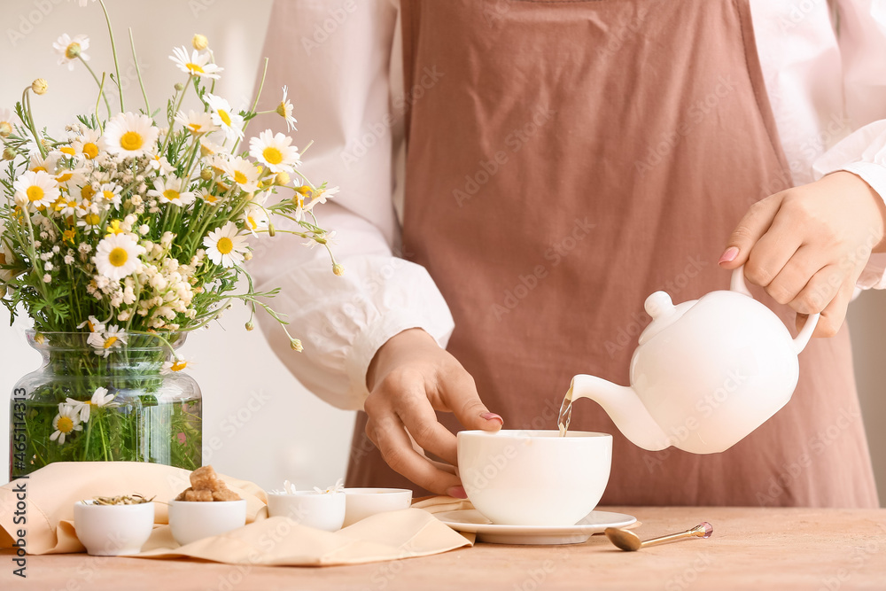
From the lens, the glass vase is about 95.7 cm away.
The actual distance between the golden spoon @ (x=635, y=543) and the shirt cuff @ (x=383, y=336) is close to 41.2 cm.
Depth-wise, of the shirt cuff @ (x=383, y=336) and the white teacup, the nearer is the white teacup.
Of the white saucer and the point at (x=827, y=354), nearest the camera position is the white saucer.
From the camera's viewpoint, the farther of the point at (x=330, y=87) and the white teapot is the point at (x=330, y=87).
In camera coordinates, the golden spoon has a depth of 90.8 cm.
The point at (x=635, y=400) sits 99.2 cm from the camera.
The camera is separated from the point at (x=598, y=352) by 132.3 cm.
